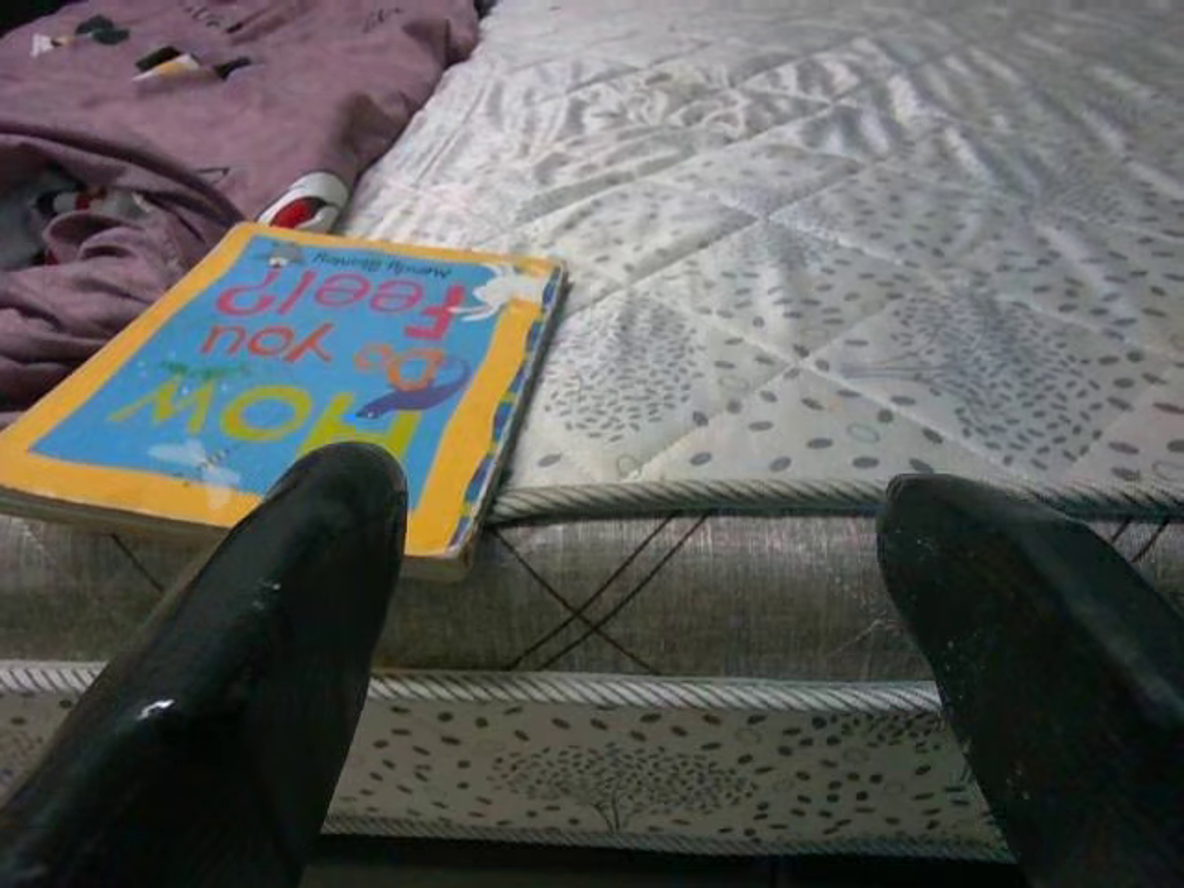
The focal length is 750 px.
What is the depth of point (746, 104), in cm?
54.8
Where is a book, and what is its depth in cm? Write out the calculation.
Pixel: (298, 343)
Endpoints: (92, 359), (515, 422)
Size in pixels = √((515 - 92)² + (422 - 359)²) = 428 px
True size ≈ 16.4 cm
Depth = focal length × true size / size in pixels = 750 × 16.4 / 428 = 28.7 cm
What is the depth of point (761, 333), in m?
0.313
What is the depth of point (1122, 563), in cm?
6.8
